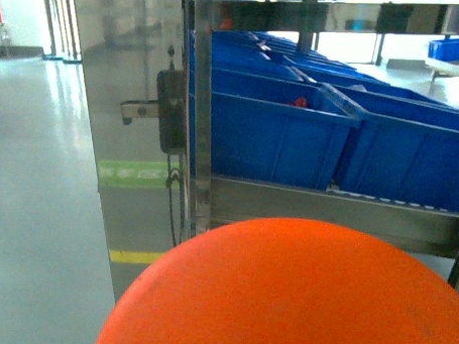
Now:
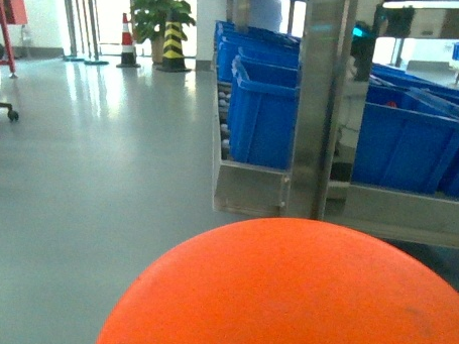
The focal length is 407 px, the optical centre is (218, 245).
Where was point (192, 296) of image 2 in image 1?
moved
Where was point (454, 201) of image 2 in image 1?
[342, 196]
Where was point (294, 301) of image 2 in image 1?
moved
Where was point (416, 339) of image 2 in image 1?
on the gripper
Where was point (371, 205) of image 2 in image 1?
[258, 200]
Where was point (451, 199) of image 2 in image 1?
[341, 194]
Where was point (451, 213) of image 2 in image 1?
[340, 208]
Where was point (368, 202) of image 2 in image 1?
[255, 197]
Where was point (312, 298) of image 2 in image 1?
moved
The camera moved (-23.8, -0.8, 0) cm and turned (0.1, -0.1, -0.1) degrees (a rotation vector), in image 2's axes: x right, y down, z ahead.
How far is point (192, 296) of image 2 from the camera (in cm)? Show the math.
Match in image 1: it moved, so can't triangulate
Estimated depth ≈ 7.7 cm
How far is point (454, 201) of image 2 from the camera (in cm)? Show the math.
Match in image 1: (342, 196)
Lens distortion: small
Corrected for the turn = (342, 196) rotated by (-0.1, 0.1, 0.1) degrees = (343, 197)
Parallax in x = 343 − 454 = -111 px
Pixels from centre = 343 − 218 = 125 px
Depth = (focal length × move right − pixels from centre × move ahead) ÷ parallax = (407 × (-23.8) − 125 × 0) ÷ (-111) = (-9686.6 − 0) ÷ (-111) = -9686.6 ÷ (-111) = 87.3 cm
